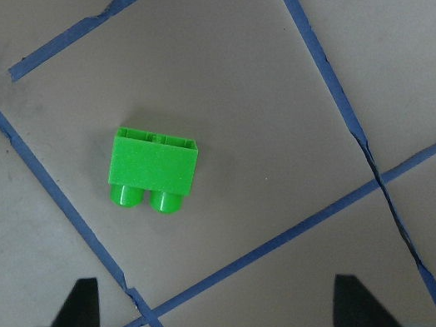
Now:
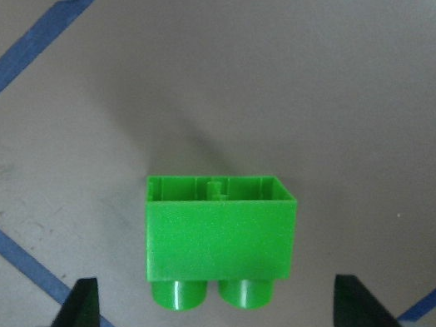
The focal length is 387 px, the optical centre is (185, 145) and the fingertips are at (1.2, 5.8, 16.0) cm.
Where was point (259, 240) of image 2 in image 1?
[175, 169]
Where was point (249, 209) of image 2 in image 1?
[172, 150]
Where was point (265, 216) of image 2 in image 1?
[180, 156]
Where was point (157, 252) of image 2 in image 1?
[116, 166]
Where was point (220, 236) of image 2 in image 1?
[154, 163]
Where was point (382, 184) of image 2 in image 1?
[258, 156]
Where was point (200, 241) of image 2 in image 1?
[142, 164]
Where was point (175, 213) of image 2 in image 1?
[131, 145]
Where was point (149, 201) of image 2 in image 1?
[117, 137]
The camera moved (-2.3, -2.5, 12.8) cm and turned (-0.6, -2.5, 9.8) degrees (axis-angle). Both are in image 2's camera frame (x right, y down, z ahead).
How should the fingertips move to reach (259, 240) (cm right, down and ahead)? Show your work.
Match in image 1: (175, 169)
Lens distortion: small
Corrected for the turn = (175, 169) rotated by (0.6, 2.5, -9.8) degrees = (196, 165)
Disparity in y = 165 - 240 = -75 px
Pixels from centre = 165 - 145 = 20 px
Depth = (focal length * move down - pixels from centre * move ahead) / disparity = (387 * (-2.5) - 20 * 12.8) / (-75) = (-967.5 - 256) / (-75) = -1223.5 / (-75) = 16.3 cm
Right of the camera = (x - centre x) * depth / focal length = (259 - 185) * 16.3 / 387 = 3.1 cm
Down from the camera = (y - centre y) * depth / focal length = (240 - 145) * 16.3 / 387 = 4.0 cm
From the fingertips = (right, down, depth) - fingertips = (3.1, 4.0, 16.3) - (1.2, 5.8, 16.0) = (1.9, -1.8, 0.3) cm
Would closing now pinch that exact spot? maybe
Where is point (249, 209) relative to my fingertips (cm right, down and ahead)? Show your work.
Match in image 1: (172, 150)
Lens distortion: small
Corrected for the turn = (172, 150) rotated by (0.6, 2.5, -9.8) degrees = (190, 147)
Disparity in y = 147 - 209 = -62 px
Pixels from centre = 147 - 145 = 2 px
Depth = (focal length * move down - pixels from centre * move ahead) / disparity = (387 * (-2.5) - 2 * 12.8) / (-62) = (-967.5 - 25.6) / (-62) = -993.1 / (-62) = 16.0 cm
Right of the camera = (x - centre x) * depth / focal length = (249 - 185) * 16.0 / 387 = 2.6 cm
Down from the camera = (y - centre y) * depth / focal length = (209 - 145) * 16.0 / 387 = 2.6 cm
From the fingertips = (right, down, depth) - fingertips = (2.6, 2.6, 16.0) - (1.2, 5.8, 16.0) = (1.4, -3.2, 0.0) cm
Would closing now pinch that exact spot? no
